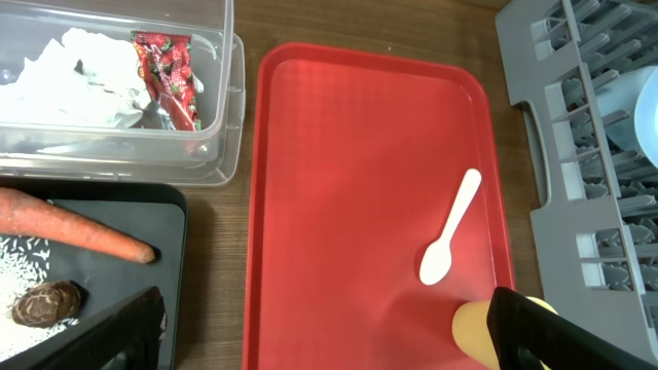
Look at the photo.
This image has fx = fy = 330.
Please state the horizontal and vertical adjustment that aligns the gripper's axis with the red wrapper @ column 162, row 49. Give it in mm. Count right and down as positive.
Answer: (-167, -49)
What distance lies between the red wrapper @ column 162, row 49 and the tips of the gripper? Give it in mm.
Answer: 335
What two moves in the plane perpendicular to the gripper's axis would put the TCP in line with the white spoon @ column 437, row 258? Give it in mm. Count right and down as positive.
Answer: (122, 166)
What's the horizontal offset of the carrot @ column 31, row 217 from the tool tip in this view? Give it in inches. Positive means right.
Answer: -9.7
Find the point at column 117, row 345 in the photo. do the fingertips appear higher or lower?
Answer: Higher
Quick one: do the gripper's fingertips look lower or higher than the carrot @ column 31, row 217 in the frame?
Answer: Lower
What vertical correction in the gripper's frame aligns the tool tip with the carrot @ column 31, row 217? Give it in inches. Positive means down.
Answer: 2.8
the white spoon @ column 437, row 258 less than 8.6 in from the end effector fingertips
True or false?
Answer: False
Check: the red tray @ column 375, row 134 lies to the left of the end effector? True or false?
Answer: False
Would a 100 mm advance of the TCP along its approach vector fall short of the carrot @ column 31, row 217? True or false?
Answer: True
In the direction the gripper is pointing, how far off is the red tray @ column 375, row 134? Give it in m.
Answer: 0.321
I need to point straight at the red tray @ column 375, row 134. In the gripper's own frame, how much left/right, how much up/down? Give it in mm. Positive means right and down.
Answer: (56, 50)
